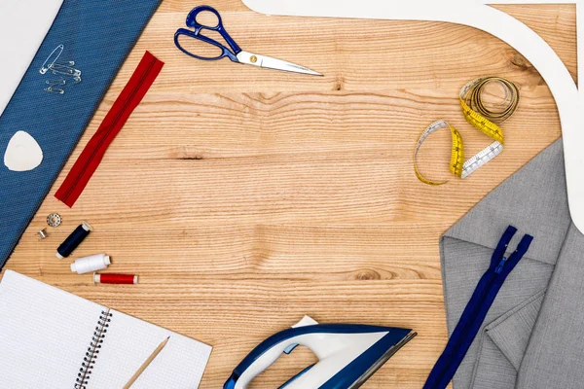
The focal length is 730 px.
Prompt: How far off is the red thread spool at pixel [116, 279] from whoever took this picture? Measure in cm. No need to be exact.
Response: It's about 101 cm away.

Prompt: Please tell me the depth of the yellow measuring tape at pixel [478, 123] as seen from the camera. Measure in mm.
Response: Approximately 1008 mm.

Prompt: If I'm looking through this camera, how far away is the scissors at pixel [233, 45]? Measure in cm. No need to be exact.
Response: Looks like 102 cm.

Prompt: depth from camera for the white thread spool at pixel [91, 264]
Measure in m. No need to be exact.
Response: Its depth is about 1.01 m.

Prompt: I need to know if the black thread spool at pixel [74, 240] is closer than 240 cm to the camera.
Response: yes

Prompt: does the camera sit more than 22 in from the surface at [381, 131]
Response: yes

